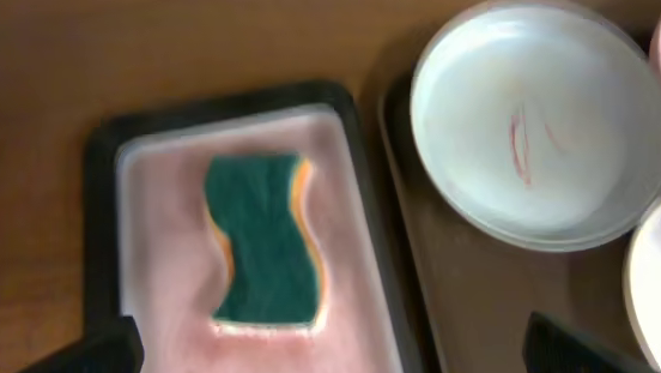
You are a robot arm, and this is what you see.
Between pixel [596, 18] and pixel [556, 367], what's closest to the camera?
pixel [556, 367]
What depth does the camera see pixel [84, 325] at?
10 inches
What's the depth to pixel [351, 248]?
11 inches
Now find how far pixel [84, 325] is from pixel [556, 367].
11 inches
